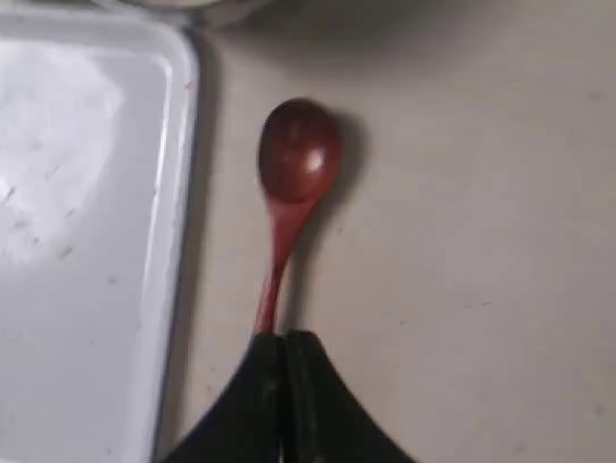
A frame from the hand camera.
1. how far away is the point at (210,170) from the camera in this shot
[1] 0.147 m
[2] 0.274 m
[2]
2. Say the depth of the point at (150,131).
[1] 0.585 m
[2] 0.277 m
[2]
3. What depth does the camera see the point at (358,373) at?
[1] 0.262 m
[2] 0.936 m
[3] 0.138 m
[4] 0.495 m
[1]
4. How far does the point at (590,71) lie from the point of view of this shot?
[1] 0.494 m
[2] 0.250 m
[2]
